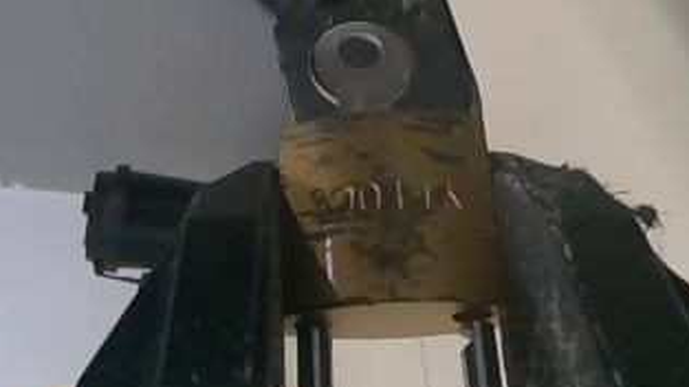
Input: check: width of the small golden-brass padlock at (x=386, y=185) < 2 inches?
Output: Yes.
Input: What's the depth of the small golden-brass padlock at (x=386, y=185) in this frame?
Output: I'd say 0.092 meters.
